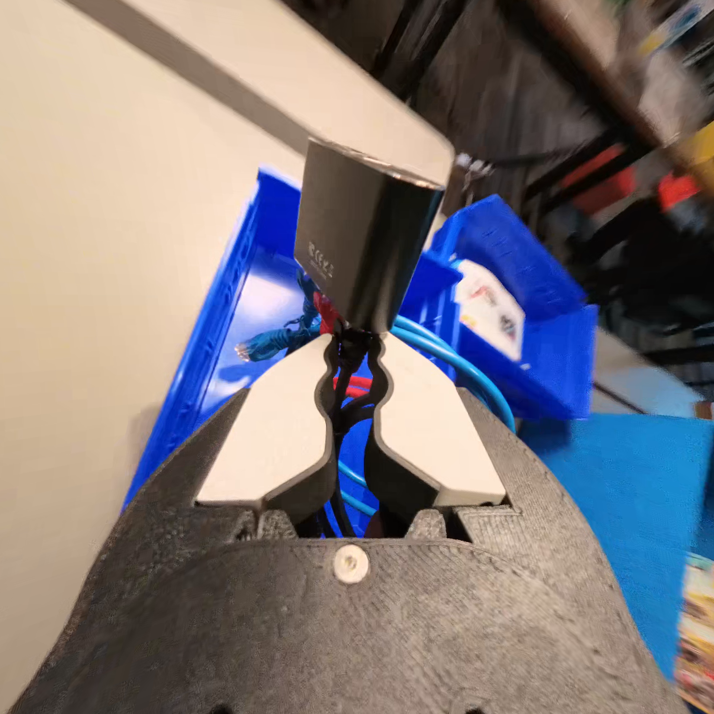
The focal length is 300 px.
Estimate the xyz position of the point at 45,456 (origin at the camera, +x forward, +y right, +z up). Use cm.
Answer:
(22.8, -23.7, -7.6)

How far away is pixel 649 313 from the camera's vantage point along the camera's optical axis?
1.868 metres

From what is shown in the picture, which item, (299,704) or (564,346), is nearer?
(299,704)

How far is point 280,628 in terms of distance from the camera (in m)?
0.043

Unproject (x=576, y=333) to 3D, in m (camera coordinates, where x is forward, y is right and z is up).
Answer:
(0.502, 0.369, 0.040)

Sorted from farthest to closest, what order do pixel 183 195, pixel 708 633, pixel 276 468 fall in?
pixel 708 633 → pixel 183 195 → pixel 276 468

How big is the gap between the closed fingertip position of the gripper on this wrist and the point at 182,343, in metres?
0.211

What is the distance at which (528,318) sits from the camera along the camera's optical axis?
22.30 inches

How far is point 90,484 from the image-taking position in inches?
9.32

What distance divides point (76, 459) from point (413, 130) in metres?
0.570

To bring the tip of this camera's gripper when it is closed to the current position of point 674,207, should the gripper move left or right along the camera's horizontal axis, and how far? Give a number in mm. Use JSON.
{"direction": "right", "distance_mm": 3332}

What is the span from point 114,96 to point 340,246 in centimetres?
36.0

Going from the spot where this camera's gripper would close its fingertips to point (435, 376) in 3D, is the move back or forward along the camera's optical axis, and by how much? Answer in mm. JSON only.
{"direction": "back", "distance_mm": 45}

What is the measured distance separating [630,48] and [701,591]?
191.3 cm

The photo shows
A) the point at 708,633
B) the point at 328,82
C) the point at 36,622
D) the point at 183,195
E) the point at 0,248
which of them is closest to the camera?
the point at 36,622

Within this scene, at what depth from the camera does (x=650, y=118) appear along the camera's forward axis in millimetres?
1223

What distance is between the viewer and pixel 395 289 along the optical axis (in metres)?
0.101

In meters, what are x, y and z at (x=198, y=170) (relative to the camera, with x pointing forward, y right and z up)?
(0.310, -0.164, 0.193)

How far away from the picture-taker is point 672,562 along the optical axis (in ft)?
1.067

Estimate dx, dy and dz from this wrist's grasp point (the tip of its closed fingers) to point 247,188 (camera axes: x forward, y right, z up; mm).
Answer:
(186, -120, 177)

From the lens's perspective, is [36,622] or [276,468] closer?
[276,468]

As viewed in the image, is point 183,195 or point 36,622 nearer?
point 36,622

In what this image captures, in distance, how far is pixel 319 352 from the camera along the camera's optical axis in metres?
0.112

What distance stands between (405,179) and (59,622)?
360 mm

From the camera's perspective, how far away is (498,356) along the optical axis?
361mm

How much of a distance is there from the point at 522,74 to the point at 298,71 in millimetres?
2963

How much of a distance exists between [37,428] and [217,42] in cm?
43.7
